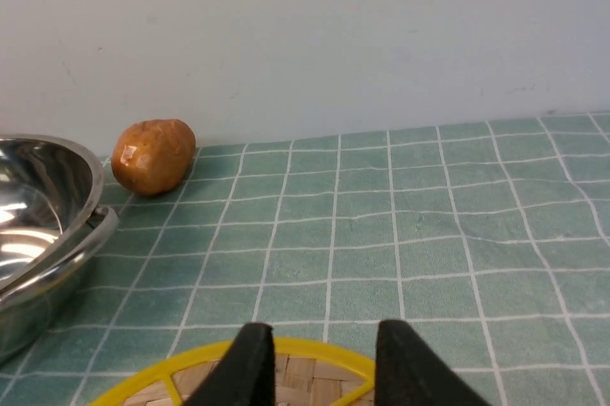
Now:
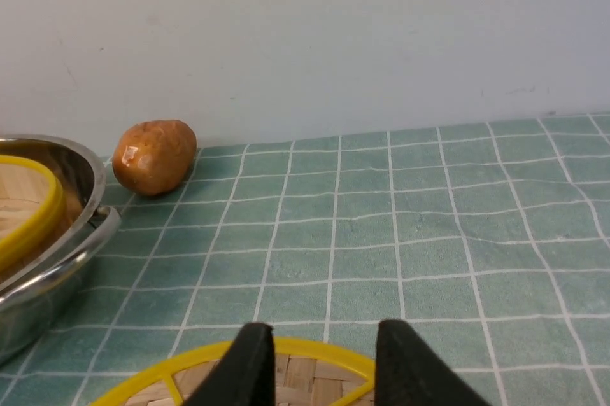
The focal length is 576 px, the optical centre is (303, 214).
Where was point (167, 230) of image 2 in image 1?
[166, 229]
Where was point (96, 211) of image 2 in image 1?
[94, 211]
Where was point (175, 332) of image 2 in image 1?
[174, 332]
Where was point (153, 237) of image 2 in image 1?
[151, 236]
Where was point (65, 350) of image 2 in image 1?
[63, 351]
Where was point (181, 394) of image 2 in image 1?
[180, 395]
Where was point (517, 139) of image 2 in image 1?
[517, 138]
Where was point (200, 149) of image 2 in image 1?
[199, 148]
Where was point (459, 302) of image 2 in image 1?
[459, 302]
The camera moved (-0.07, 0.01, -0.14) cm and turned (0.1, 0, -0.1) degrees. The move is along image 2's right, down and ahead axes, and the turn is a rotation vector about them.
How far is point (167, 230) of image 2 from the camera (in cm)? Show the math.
Same point in image 1: (166, 229)
Lens distortion: small
Without the rotation = (166, 229) rotated by (-0.1, 0, 0.1) degrees = (166, 230)
Disparity in x = 166 − 167 = -1 px, too small to triangulate
Depth by eye ≈ 48.1 cm
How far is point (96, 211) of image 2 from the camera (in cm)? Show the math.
Same point in image 1: (94, 211)
Lens distortion: small
Without the rotation = (94, 211) rotated by (-0.1, 0, 0.1) degrees = (94, 212)
Disparity in x = 94 − 96 = -2 px, too small to triangulate
Depth by eye ≈ 37.8 cm
